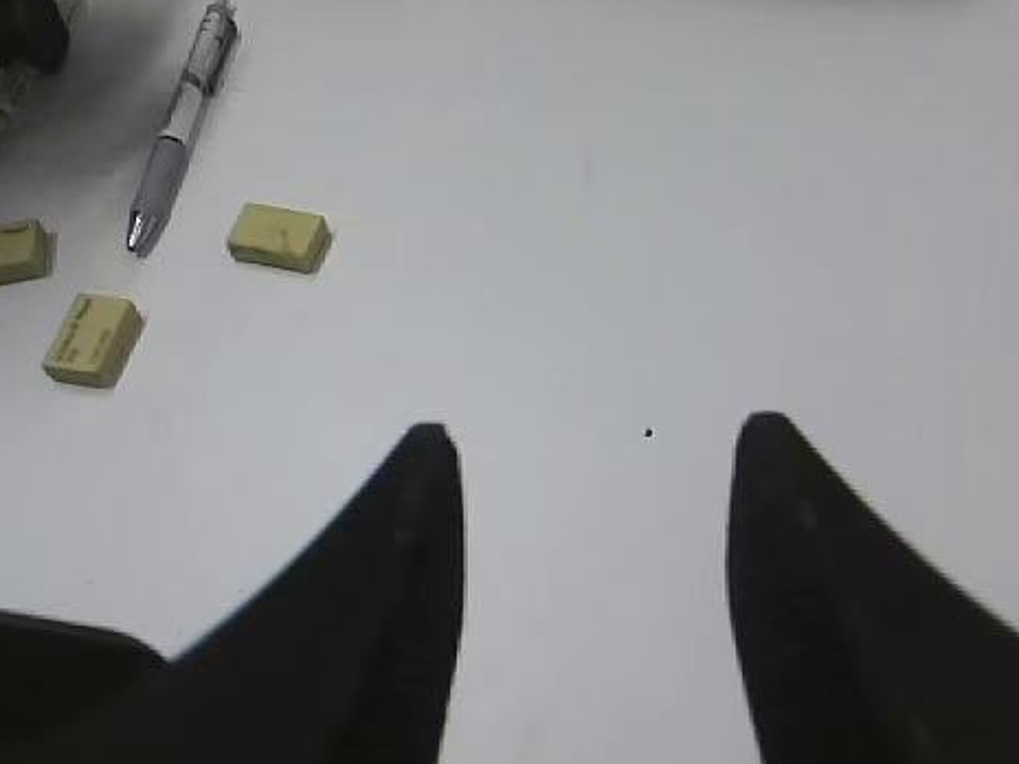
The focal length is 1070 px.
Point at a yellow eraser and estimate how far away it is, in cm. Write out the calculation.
Position in the image: (102, 330)
Endpoints: (75, 382), (115, 299)
Span in pixels = √((115 - 75)² + (382 - 299)²) = 92 px
Real span ≈ 3.2 cm
Depth = focal length · real span / span in pixels = 1070 · 3.2 / 92 = 37.2 cm
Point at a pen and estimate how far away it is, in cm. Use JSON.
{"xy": [154, 200], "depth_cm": 42.1}
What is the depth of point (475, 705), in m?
0.316
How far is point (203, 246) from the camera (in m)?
0.416
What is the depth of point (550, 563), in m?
0.341
